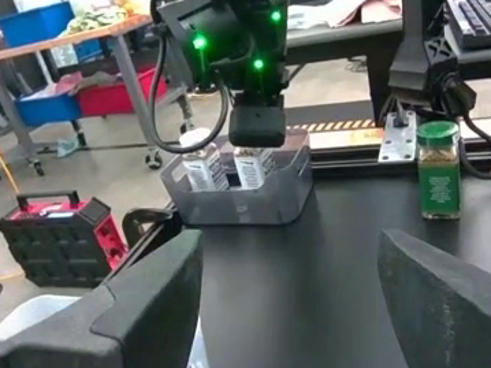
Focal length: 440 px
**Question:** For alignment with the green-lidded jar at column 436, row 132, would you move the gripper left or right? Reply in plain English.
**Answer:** To line up with the green-lidded jar at column 436, row 132, the gripper must shift right.

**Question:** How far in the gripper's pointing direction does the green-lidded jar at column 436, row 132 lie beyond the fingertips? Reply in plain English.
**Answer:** The fingertips would draw even with the green-lidded jar at column 436, row 132 after a forward move of 37.2 centimeters.

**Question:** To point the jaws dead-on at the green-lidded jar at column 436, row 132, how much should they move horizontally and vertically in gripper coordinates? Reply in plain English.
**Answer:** The sideways and vertical offset from the gripper's axis to the green-lidded jar at column 436, row 132 is 19.1 centimeters right and 7.1 centimeters down.

